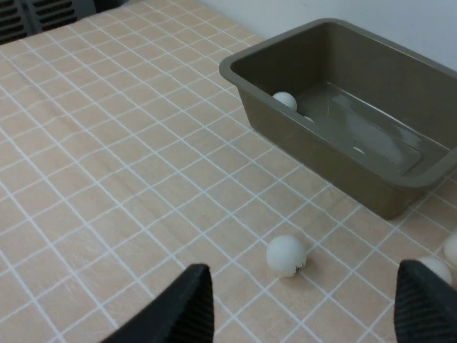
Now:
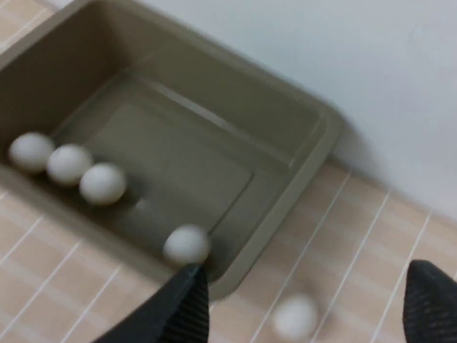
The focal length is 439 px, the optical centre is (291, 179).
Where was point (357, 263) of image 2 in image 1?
out of view
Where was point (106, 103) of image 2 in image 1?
[312, 100]
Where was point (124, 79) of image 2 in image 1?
[325, 89]
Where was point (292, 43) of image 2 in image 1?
out of view
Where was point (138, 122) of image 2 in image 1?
[334, 114]
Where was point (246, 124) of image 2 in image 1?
[421, 121]
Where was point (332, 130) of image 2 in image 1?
out of view
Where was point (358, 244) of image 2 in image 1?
out of view
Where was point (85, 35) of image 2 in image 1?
[314, 47]
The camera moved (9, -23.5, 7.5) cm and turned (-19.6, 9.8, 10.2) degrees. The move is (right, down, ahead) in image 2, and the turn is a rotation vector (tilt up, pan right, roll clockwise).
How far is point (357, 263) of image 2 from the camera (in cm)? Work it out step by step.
In image 1: out of view, so can't triangulate
Depth ≈ 43.7 cm
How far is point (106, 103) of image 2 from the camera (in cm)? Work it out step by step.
In image 1: (312, 100)
Lens distortion: small
Without the rotation = (312, 100) rotated by (19.6, -9.8, -10.2) degrees = (203, -69)
Disparity in y = -69 − 103 = -172 px
Pixels from centre = -69 − 179 = -248 px
Depth = (focal length × move down − pixels from centre × move ahead) / disparity = (439 × (-23.5) − (-248) × 7.5) / (-172) = (-10316.5 − (-1860)) / (-172) = -8456.5 / (-172) = 49.2 cm
